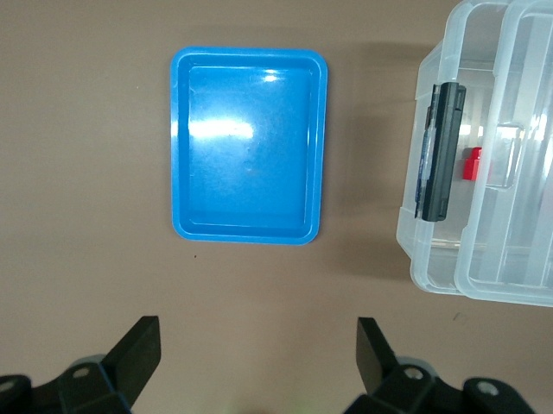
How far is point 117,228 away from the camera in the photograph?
0.636 metres

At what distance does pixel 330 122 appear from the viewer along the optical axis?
594 mm

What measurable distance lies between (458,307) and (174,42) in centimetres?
71.7

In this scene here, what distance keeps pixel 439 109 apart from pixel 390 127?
0.165 metres

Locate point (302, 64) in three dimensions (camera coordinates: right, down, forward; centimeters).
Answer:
(4.0, -24.8, 56.5)

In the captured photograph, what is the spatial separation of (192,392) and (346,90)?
0.671m

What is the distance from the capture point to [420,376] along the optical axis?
0.336ft

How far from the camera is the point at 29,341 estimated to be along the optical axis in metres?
0.681

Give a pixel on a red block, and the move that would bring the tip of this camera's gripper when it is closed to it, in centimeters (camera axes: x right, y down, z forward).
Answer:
(470, 162), offset (34.5, -14.7, 41.7)

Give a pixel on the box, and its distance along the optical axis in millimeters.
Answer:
[415,249], 468 millimeters

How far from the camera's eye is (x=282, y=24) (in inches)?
22.39

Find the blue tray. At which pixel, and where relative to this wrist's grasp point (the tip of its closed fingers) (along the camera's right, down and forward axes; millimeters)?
(177, 147), offset (-168, -172, 421)

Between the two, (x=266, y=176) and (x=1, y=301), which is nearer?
(x=266, y=176)

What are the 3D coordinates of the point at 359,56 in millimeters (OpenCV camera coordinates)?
(138, -266, 574)

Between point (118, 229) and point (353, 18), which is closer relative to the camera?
point (353, 18)

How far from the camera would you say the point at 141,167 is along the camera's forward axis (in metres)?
0.615

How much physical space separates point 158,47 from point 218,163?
22.5 cm

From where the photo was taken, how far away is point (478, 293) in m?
0.451

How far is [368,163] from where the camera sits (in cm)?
60.4

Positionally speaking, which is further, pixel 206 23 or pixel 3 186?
pixel 3 186
